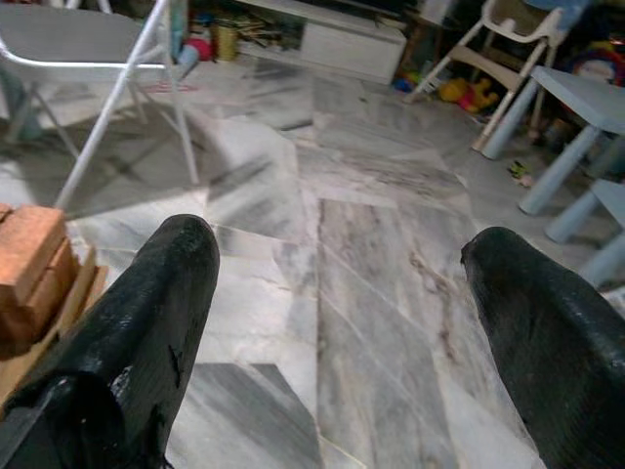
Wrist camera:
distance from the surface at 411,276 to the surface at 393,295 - 11.3 cm
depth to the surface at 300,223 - 125.0 cm
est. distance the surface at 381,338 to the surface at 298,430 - 31.2 cm
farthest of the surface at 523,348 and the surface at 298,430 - The surface at 298,430
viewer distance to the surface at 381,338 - 99.8 cm
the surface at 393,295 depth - 111.5 cm
